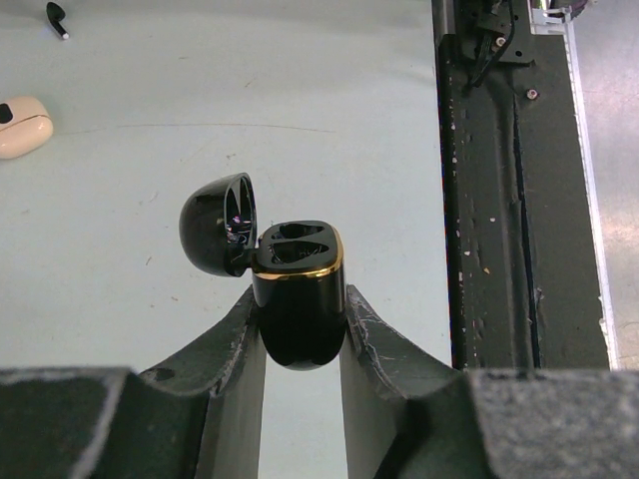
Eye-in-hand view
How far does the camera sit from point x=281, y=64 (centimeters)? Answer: Roughly 39.1 centimeters from the viewpoint.
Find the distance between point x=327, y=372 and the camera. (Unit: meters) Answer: About 0.329 meters.
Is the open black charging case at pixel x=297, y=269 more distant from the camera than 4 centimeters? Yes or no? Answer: Yes.
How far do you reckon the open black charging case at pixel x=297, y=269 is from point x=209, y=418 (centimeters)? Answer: Around 4.3 centimeters.
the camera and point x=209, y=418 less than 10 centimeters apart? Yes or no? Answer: Yes.
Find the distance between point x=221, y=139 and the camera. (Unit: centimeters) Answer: Around 36.8 centimeters.
